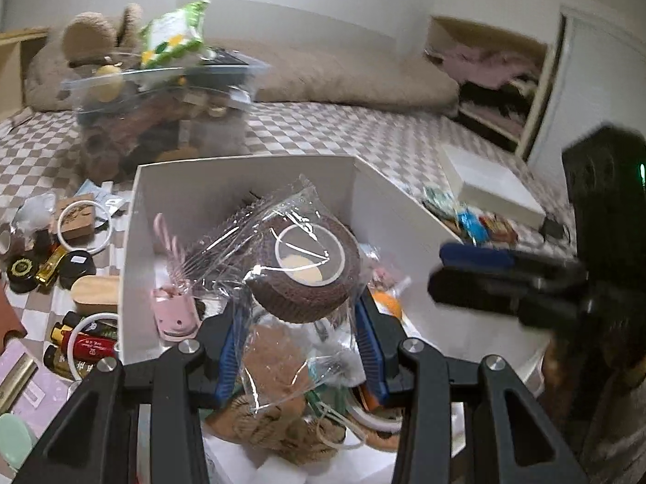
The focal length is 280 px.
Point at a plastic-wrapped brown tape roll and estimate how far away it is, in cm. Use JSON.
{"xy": [307, 273], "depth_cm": 10.2}
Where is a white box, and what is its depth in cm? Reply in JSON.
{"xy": [479, 192], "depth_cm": 54.7}
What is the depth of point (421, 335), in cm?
27.2
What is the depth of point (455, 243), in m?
0.195
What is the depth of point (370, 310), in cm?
9.7
